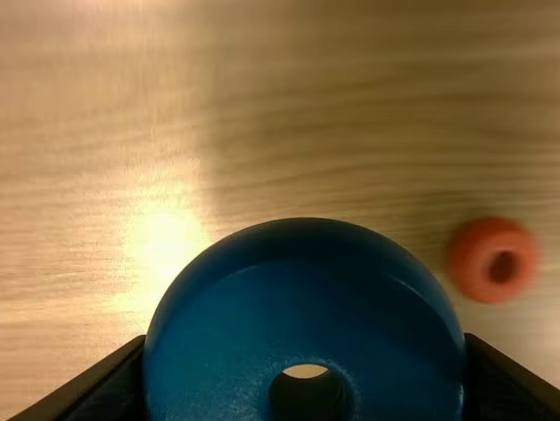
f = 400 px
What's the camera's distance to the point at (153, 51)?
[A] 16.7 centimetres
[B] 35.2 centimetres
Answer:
A
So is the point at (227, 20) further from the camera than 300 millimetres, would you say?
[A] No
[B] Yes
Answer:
A
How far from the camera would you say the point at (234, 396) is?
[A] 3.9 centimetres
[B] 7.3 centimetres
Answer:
B
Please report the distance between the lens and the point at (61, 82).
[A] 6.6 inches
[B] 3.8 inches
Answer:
A
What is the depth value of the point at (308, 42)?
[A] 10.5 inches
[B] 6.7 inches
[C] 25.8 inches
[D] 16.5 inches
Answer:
B
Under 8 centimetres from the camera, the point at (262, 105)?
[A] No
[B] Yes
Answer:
A
